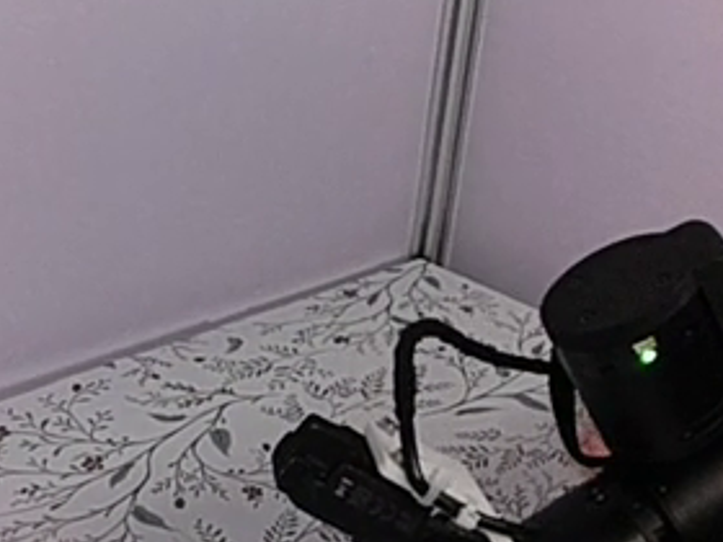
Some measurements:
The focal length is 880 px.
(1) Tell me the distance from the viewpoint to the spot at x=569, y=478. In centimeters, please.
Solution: Roughly 58.8 cm.
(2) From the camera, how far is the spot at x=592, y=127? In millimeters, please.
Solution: The spot at x=592, y=127 sits about 818 mm away.
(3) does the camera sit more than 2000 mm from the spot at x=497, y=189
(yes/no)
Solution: No
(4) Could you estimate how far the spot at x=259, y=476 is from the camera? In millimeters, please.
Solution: It's 558 mm away.
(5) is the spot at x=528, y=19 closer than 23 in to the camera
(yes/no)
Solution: No
